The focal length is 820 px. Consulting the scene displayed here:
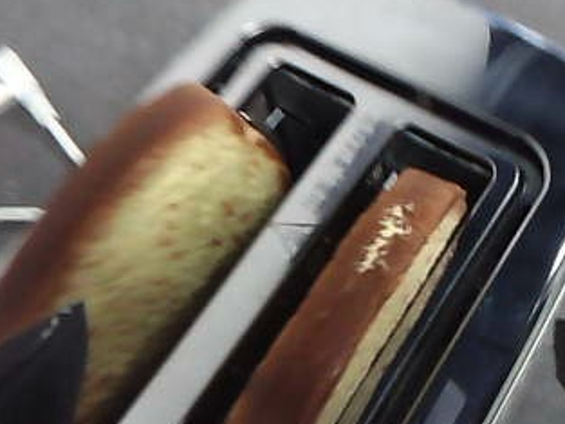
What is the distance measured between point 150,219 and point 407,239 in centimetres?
7.9

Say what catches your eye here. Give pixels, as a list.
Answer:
- plug [6,80]

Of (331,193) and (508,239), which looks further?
(331,193)

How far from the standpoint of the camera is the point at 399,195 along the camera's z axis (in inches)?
8.92

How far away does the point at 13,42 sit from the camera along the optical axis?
0.569 metres

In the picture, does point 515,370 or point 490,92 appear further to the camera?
point 490,92

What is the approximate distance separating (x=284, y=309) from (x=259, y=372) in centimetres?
5.4

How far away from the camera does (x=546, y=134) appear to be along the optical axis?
26.6cm

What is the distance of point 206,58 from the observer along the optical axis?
0.983 ft

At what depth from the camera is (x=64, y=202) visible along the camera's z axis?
23.8 cm

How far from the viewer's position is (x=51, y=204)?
0.241m

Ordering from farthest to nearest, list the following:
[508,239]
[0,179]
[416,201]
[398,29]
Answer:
[0,179] > [398,29] > [508,239] > [416,201]

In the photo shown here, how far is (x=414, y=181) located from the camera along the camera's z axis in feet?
0.766

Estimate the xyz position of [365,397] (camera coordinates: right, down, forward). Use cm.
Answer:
(2.3, 5.2, 23.3)

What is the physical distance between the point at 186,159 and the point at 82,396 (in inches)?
3.07

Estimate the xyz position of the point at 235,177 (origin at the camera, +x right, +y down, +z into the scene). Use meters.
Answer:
(-0.015, -0.011, 0.270)

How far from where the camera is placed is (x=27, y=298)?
0.765 ft

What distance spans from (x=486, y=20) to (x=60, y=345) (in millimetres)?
222
